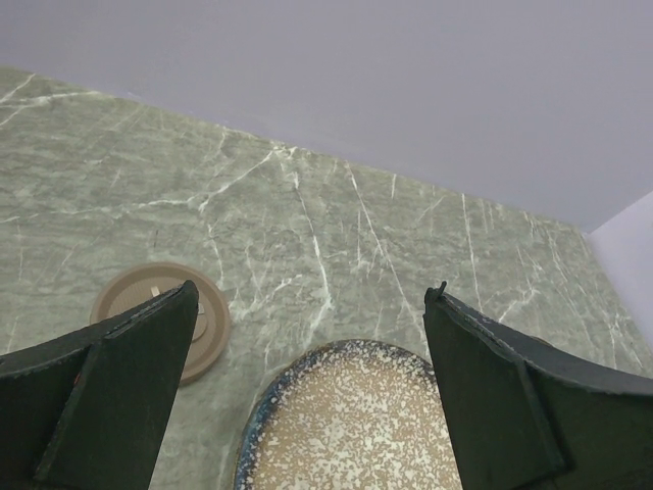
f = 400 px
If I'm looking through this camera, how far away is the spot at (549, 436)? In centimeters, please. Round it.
7
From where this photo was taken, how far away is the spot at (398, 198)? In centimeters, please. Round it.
63
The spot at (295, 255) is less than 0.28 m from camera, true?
No
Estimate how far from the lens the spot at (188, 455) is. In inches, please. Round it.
12
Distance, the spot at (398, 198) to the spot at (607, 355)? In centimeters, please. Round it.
42
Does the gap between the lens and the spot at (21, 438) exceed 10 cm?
No
